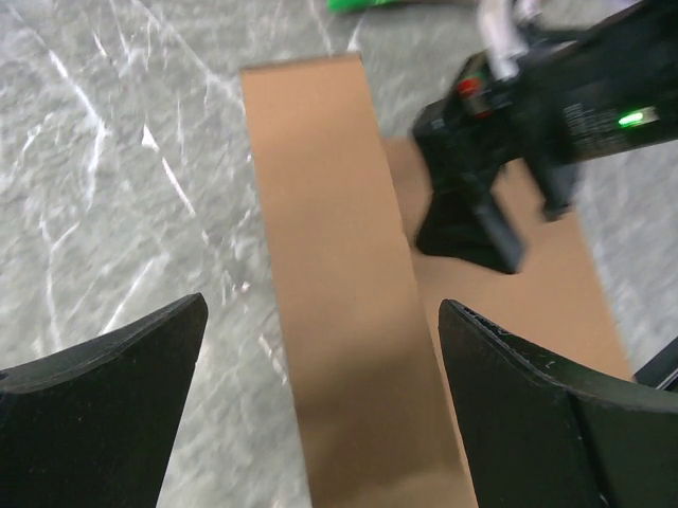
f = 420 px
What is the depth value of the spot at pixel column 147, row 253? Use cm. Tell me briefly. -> The camera is separated from the spot at pixel column 147, row 253 by 34.3 cm.
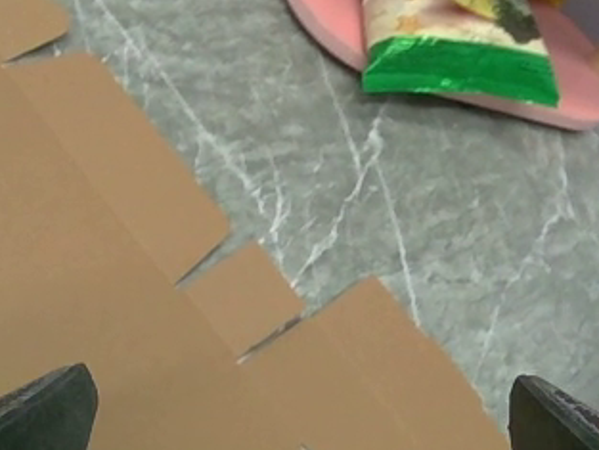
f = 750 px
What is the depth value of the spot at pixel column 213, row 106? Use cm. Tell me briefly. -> The camera is separated from the spot at pixel column 213, row 106 by 55.7 cm.
